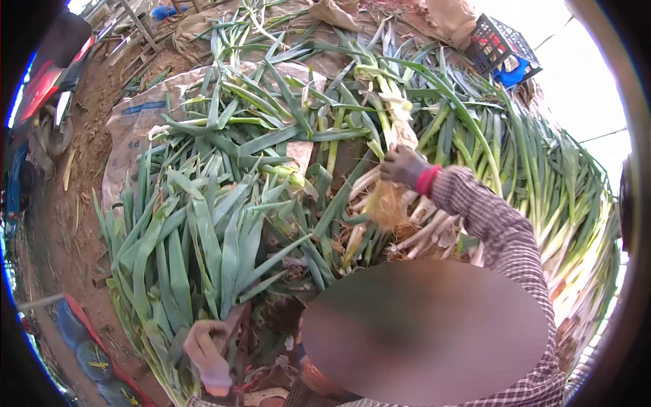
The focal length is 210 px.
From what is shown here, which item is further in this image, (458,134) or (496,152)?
(458,134)

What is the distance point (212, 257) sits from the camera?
1.127 ft

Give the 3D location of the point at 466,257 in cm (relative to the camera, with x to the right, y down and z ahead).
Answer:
(43.3, 15.2, 48.4)

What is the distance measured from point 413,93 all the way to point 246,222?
712mm

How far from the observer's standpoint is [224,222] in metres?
0.450

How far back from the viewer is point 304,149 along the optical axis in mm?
668

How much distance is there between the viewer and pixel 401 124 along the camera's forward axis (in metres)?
0.496

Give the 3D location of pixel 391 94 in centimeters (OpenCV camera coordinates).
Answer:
(23.9, -36.3, 58.6)

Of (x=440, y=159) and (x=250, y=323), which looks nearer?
(x=440, y=159)

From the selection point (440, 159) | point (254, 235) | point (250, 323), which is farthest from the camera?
point (250, 323)

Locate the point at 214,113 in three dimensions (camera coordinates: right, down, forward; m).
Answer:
(-0.316, -0.280, 0.535)

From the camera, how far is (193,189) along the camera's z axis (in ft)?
1.169

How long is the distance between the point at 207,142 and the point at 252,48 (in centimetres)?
53.6

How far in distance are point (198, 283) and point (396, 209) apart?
1.452 feet

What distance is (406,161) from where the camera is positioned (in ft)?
1.368

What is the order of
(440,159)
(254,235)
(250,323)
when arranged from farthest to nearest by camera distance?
(250,323) > (440,159) > (254,235)

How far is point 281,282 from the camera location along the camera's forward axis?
66.3cm

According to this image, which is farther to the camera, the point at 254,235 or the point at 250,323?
the point at 250,323

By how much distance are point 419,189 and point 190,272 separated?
0.500m

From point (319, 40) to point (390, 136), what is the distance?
2.004 ft

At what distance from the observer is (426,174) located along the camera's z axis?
391 millimetres

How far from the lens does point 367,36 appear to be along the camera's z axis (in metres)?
0.798

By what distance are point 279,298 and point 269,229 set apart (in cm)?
26.6
